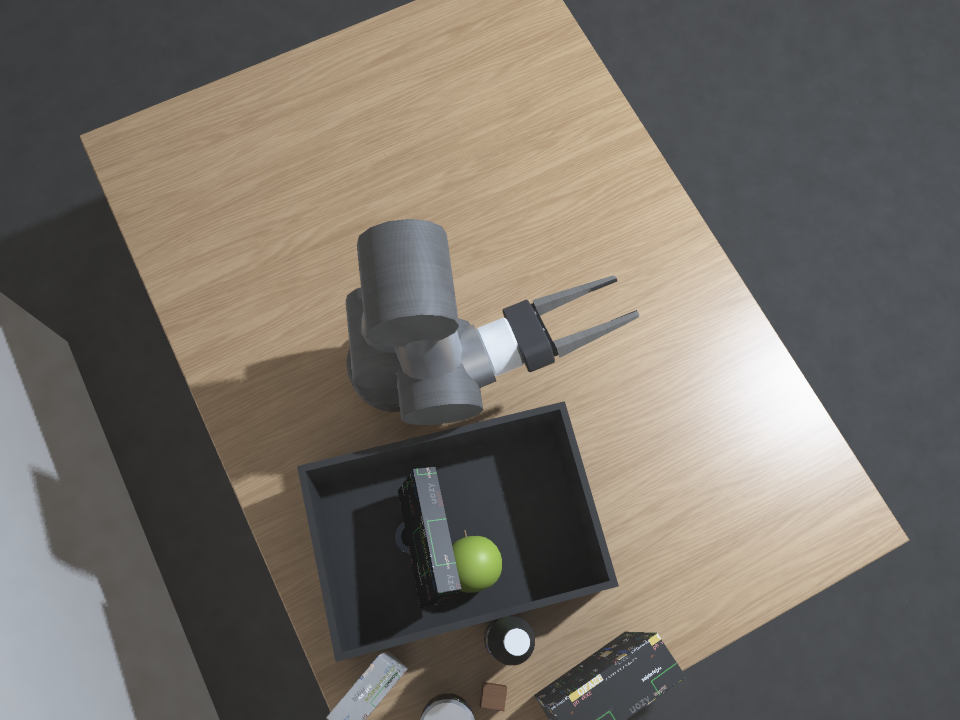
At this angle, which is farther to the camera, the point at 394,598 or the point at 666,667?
the point at 394,598

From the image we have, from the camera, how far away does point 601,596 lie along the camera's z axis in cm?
125.5

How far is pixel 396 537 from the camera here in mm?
1249

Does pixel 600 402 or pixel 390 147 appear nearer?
pixel 600 402

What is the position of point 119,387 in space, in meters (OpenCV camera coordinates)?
(-0.847, 0.065, 2.032)

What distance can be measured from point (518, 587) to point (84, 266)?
145.2 centimetres

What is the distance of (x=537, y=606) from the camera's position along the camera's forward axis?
3.716 feet

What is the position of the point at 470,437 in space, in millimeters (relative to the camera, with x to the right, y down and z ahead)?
(-14, 111, 1240)

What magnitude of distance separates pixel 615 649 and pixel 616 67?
1.689 meters

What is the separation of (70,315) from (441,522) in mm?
1344

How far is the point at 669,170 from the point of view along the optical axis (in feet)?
4.804

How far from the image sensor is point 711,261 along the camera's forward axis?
141.7 cm

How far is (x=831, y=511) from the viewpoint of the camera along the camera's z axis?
130.3 cm

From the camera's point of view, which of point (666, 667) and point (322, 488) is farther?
point (322, 488)

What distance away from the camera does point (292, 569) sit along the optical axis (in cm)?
125.2

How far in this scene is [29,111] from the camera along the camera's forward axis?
2.238m

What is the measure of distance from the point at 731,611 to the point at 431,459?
49.0 centimetres

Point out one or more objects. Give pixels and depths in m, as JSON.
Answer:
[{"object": "box", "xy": [369, 689], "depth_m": 1.038}, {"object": "block", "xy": [493, 696], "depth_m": 1.173}]
